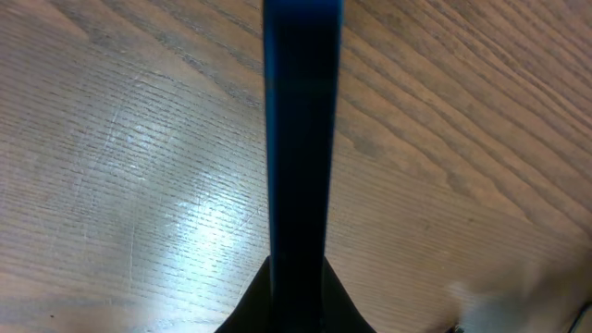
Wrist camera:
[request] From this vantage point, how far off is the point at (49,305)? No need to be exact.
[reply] Approximately 222 mm.
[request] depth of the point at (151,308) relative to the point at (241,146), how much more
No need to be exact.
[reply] Approximately 48 mm.
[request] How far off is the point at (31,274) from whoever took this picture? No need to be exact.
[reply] Approximately 208 mm.
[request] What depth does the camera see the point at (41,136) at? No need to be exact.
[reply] Approximately 169 mm.
